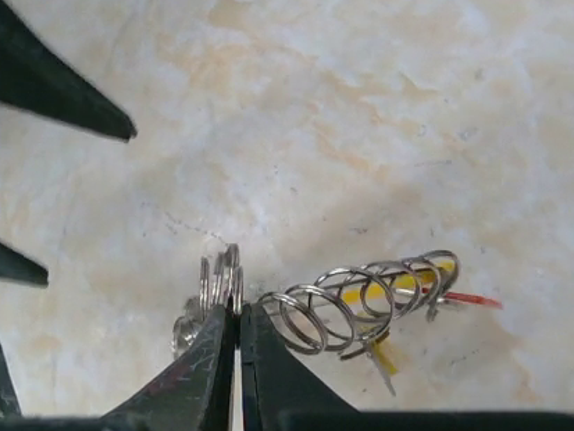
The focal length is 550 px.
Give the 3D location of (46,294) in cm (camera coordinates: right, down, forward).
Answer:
(-15.5, 5.1, 34.1)

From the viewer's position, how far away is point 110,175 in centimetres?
36.2

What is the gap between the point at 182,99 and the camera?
36.9 centimetres

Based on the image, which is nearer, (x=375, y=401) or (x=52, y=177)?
(x=375, y=401)

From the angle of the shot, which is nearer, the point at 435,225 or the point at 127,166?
the point at 435,225

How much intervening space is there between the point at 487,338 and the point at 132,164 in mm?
240

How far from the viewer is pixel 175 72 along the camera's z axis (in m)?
0.38

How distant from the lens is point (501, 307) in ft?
0.90

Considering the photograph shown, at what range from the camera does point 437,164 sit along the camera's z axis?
1.012 ft

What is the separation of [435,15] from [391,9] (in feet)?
0.09

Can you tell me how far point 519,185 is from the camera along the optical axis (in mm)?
293

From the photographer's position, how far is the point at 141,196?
350 mm

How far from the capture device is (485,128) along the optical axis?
12.18 inches

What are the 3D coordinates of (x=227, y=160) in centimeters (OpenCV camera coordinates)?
(-3.8, -3.4, 34.3)

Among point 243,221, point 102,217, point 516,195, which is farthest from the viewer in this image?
point 102,217

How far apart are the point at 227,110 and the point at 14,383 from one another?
21.8 centimetres

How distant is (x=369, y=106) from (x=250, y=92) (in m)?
0.08

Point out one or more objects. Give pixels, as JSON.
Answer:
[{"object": "keyring", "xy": [369, 301]}]
